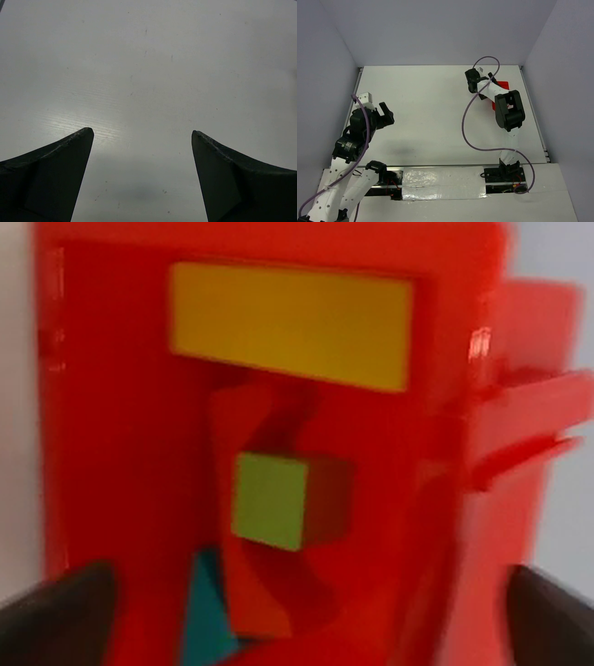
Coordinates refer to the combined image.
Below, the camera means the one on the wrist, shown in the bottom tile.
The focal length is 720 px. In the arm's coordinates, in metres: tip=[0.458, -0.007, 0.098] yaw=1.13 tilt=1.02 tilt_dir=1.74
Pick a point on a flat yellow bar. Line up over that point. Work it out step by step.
Flat yellow bar: pixel (291, 326)
Going straight down, the gripper lands at: (306, 579)
Offset right in the picture ≈ 0.004 m
Offset up in the picture ≈ 0.052 m
Picture right, in the arm's axes = (cos(yaw), sin(yaw)) = (cos(1.13), sin(1.13)) = (0.427, 0.904)
Picture up, in the arm's axes = (-sin(yaw), cos(yaw)) = (-0.904, 0.427)
Move = offset right * picture right + offset up * picture up = 0.004 * (0.427, 0.904) + 0.052 * (-0.904, 0.427) = (-0.045, 0.026) m
Goal = tip + move = (0.458, -0.007) + (-0.045, 0.026) = (0.413, 0.019) m
Length of the move = sqrt((-0.045)^2 + 0.026^2) = 0.052 m
Already lined up (within 0.02 m)? 0.052 >= 0.02, so no
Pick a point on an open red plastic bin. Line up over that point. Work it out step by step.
Open red plastic bin: pixel (100, 422)
Going straight down, the gripper lands at: (306, 579)
Offset right in the picture ≈ 0.003 m
Offset up in the picture ≈ 0.022 m
Picture right, in the arm's axes = (cos(yaw), sin(yaw)) = (cos(1.13), sin(1.13)) = (0.427, 0.904)
Picture up, in the arm's axes = (-sin(yaw), cos(yaw)) = (-0.904, 0.427)
Move = offset right * picture right + offset up * picture up = 0.003 * (0.427, 0.904) + 0.022 * (-0.904, 0.427) = (-0.019, 0.012) m
Goal = tip + move = (0.458, -0.007) + (-0.019, 0.012) = (0.439, 0.005) m
Length of the move = sqrt((-0.019)^2 + 0.012^2) = 0.022 m
Already lined up (within 0.02 m)? 0.022 >= 0.02, so no
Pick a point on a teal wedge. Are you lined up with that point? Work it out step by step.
Teal wedge: pixel (204, 625)
Going straight down, the gripper lands at: (306, 579)
Offset right in the picture ≈ 0.023 m (as if seen from straight overhead; perspective puts the point's pixel left of the landing spot)
Offset up in the picture ≈ -0.044 m
Picture right, in the arm's axes = (cos(yaw), sin(yaw)) = (cos(1.13), sin(1.13)) = (0.427, 0.904)
Picture up, in the arm's axes = (-sin(yaw), cos(yaw)) = (-0.904, 0.427)
Move = offset right * picture right + offset up * picture up = 0.023 * (0.427, 0.904) + (-0.044) * (-0.904, 0.427) = (0.050, 0.002) m
Goal = tip + move = (0.458, -0.007) + (0.050, 0.002) = (0.508, -0.005) m
Length of the move = sqrt(0.050^2 + 0.002^2) = 0.050 m
Lined up (within 0.02 m)? 0.050 >= 0.02, so no
